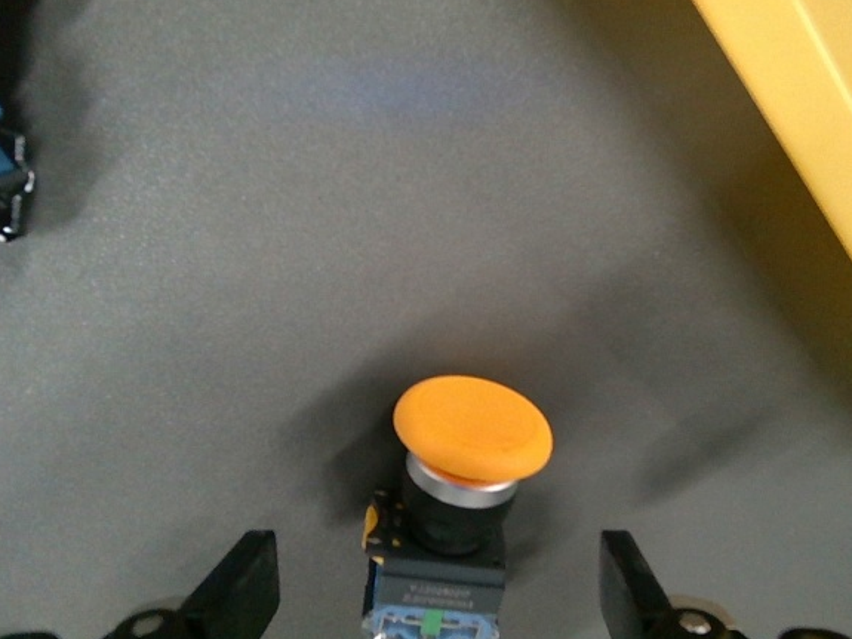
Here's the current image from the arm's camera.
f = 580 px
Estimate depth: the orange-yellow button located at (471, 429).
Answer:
13.5 centimeters.
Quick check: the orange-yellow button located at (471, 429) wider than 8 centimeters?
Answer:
No.
